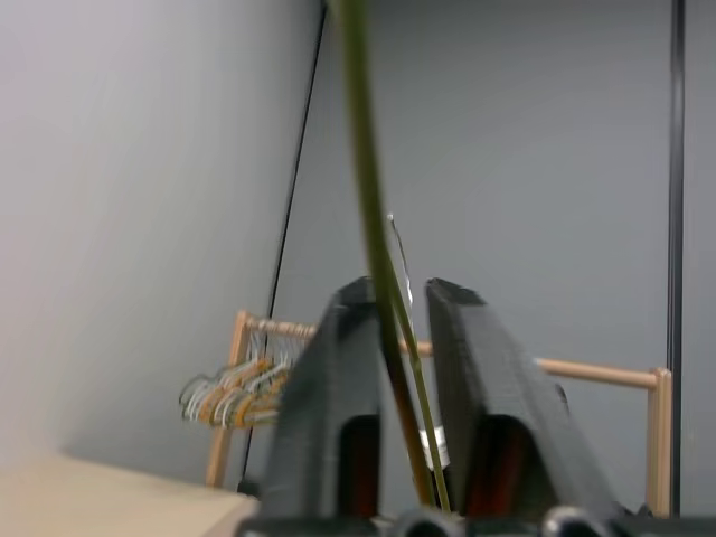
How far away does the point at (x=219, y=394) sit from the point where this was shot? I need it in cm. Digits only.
70.4

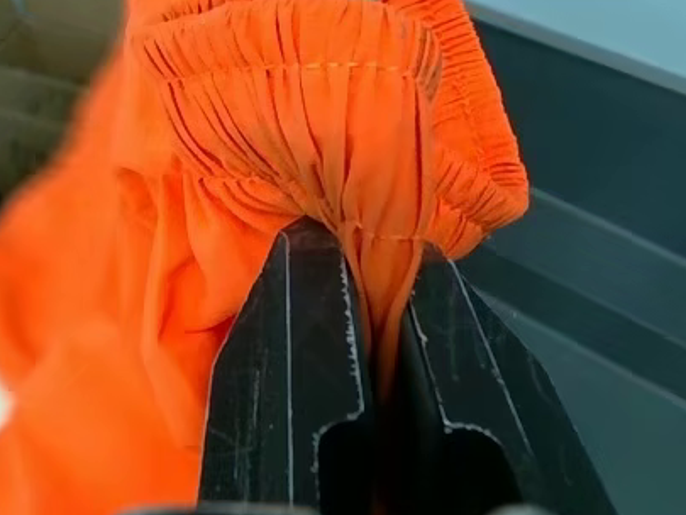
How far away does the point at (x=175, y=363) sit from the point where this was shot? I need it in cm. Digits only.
12.1

